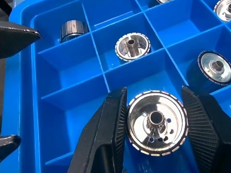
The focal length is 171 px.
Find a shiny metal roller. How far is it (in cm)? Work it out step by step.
Position in the image: (158, 128)
Edges: (157, 90), (157, 156)
Size in the image = 156 - 90 = 66 px
Actual size ≈ 3.7 cm
Distance = focal length * actual size / size in the image = 171 * 3.7 / 66 = 9.6 cm
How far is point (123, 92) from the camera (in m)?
0.100
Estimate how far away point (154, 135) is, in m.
0.095
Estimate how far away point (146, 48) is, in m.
0.156
